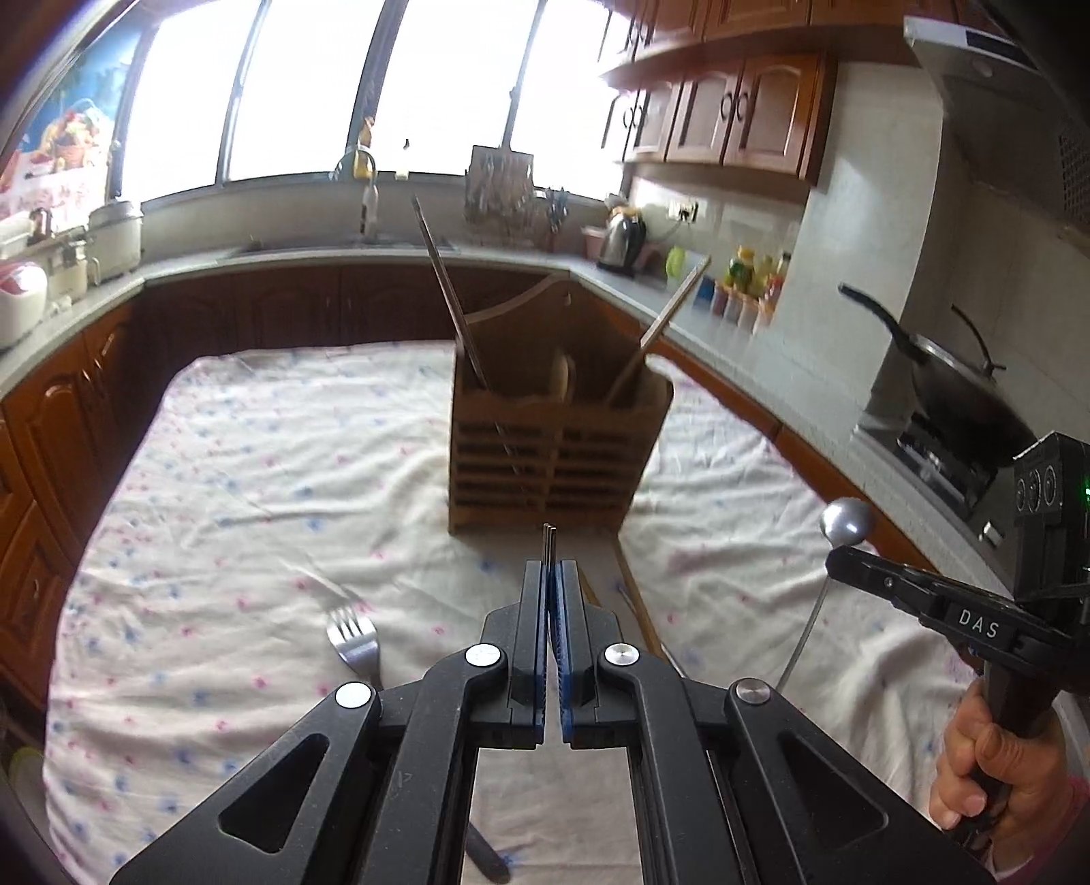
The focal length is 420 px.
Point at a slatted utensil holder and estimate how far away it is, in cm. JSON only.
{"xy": [531, 459], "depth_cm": 32.2}
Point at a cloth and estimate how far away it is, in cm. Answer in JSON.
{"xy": [281, 489], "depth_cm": 33.7}
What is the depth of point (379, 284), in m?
1.176
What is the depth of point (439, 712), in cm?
6.4
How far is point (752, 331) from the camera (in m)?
1.147
